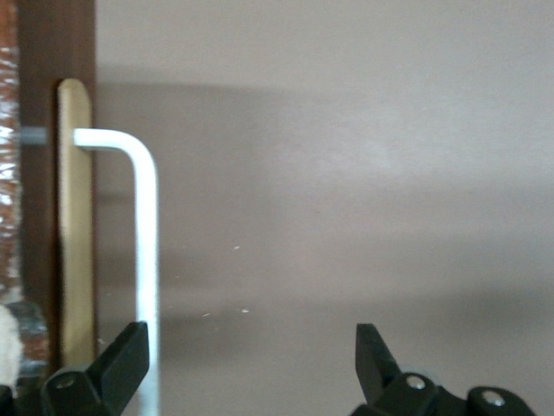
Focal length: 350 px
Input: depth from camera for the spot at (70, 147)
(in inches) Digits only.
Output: 5.5
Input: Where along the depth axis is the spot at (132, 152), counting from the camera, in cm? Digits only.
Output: 14.2
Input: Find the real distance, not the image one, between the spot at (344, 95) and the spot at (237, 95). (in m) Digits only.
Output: 0.094
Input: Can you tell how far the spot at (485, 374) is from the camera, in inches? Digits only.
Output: 12.9
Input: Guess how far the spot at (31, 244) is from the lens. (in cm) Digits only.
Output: 11.5
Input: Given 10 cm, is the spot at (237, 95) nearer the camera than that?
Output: no
